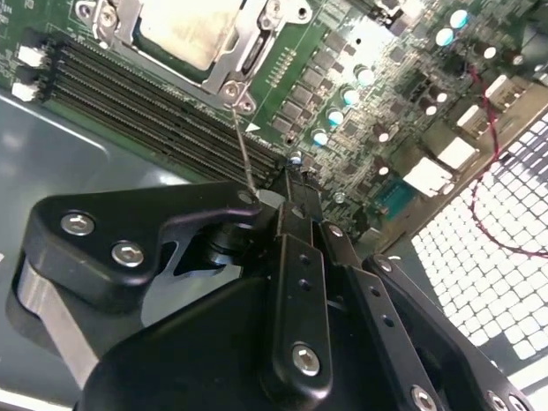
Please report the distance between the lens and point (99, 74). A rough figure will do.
189 mm
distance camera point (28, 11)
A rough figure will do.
174 mm
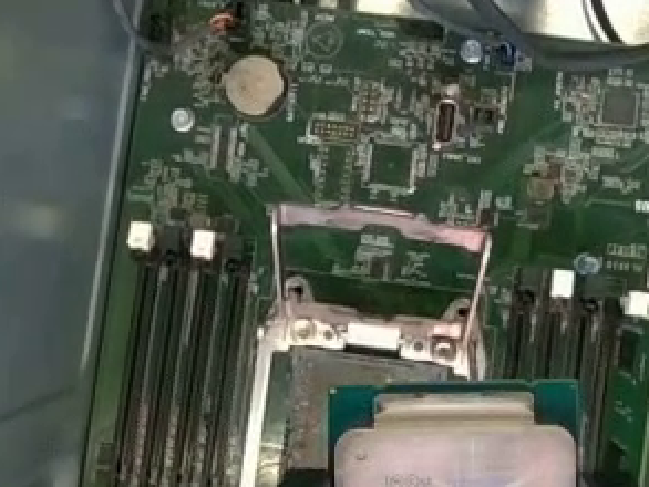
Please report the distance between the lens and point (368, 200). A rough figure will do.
295 mm
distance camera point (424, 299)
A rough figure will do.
294 mm
